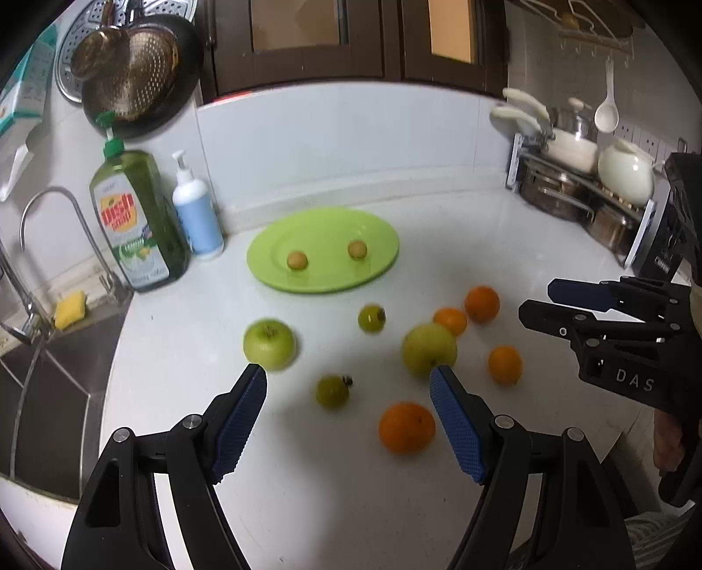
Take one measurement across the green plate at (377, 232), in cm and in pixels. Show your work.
Actual span ≈ 21.9 cm
Opposite edges: (246, 254), (399, 247)
Span in pixels = √((399 - 246)² + (254 - 247)²) = 153 px
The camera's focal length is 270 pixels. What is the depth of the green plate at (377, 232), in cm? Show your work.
Depth = focal length × actual span / span in pixels = 270 × 21.9 / 153 = 38.6 cm
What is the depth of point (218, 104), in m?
0.318
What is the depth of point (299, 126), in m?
0.396
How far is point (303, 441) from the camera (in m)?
0.197
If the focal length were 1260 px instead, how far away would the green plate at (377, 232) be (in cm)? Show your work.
Depth = focal length × actual span / span in pixels = 1260 × 21.9 / 153 = 180.4 cm
